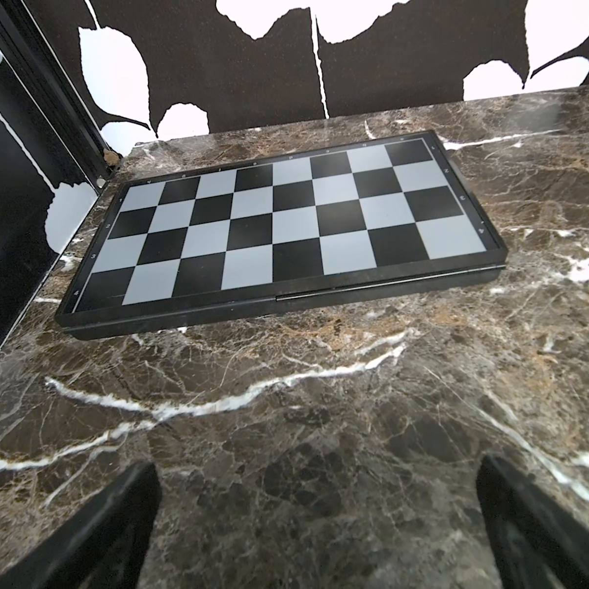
### In 3D, how far are the fingertips from the chequered board located at (283,223)?
16 centimetres

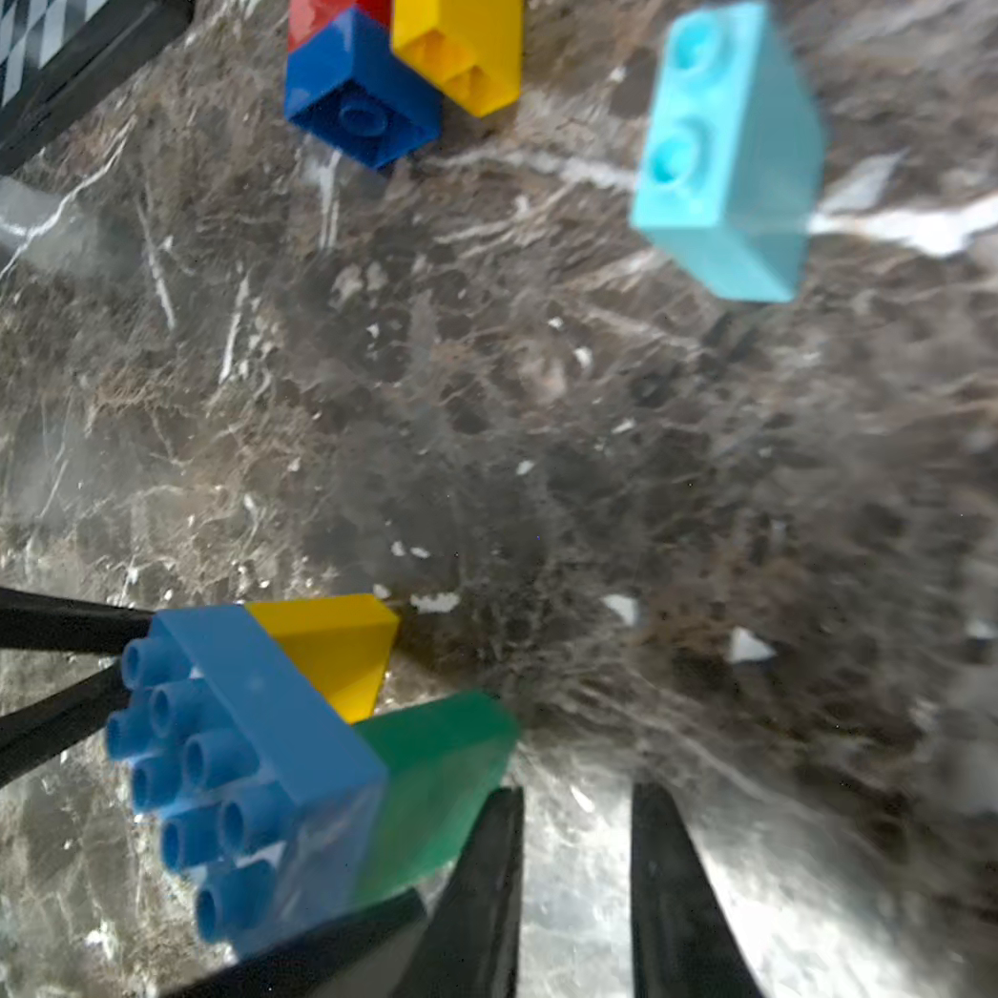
### In 3D, how far are the fingertips from the light blue brick?
9 centimetres

